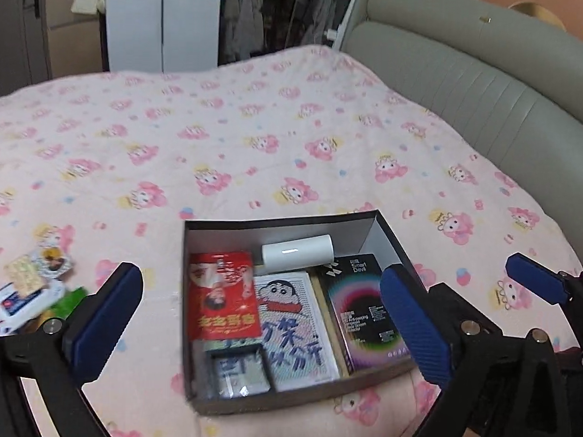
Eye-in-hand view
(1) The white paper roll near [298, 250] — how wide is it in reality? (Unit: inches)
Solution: Something like 1.7 in.
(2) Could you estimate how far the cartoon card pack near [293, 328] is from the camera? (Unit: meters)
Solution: I'd estimate 0.332 m.
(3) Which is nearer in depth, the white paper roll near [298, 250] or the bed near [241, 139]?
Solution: That would be the white paper roll.
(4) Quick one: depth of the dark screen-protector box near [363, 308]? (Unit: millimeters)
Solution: That's 357 mm.
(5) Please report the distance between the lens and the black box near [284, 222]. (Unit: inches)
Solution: Estimated at 16.0 in.
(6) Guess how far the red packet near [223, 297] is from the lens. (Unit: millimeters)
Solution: Depth: 361 mm.
